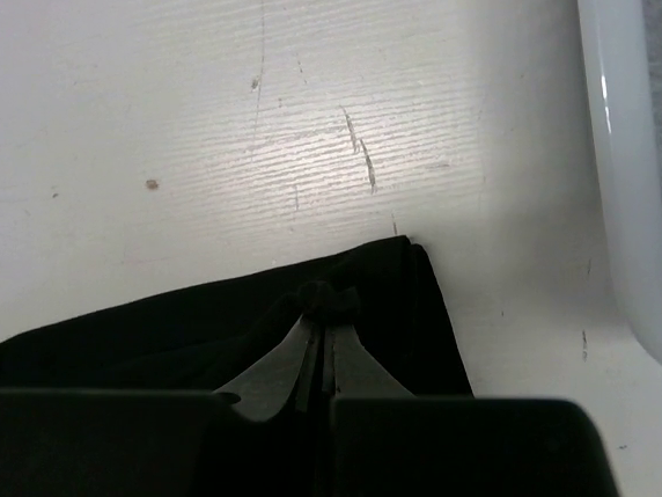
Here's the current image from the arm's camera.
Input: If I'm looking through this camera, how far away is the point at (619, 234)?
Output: 0.109 m
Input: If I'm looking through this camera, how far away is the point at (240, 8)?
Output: 0.218 m
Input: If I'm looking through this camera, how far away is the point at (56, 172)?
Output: 0.240 m
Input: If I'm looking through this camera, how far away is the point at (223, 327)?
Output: 0.231 m
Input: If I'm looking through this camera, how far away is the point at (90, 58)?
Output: 0.231 m
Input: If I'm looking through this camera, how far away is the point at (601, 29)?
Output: 0.106 m
